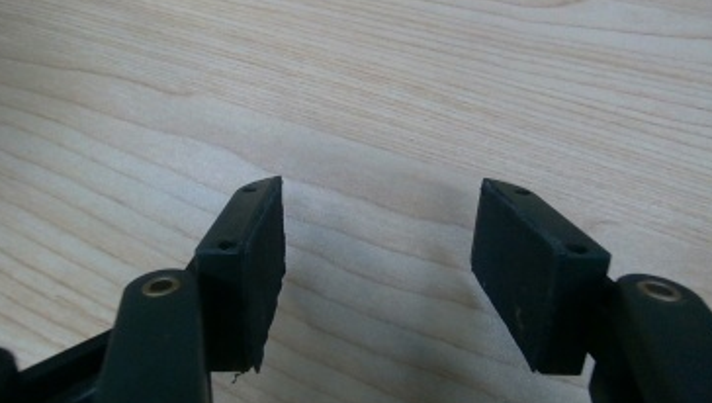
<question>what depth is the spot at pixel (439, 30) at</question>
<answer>The camera is 15.7cm from the spot at pixel (439, 30).</answer>
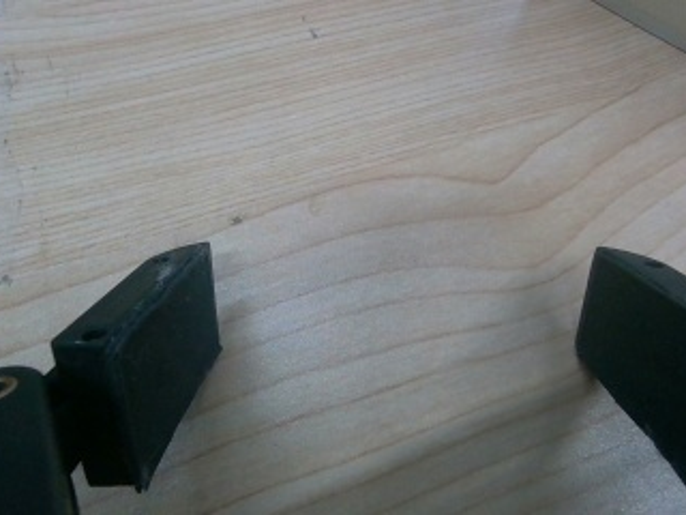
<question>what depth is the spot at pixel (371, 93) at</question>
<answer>The camera is 13.5cm from the spot at pixel (371, 93).</answer>
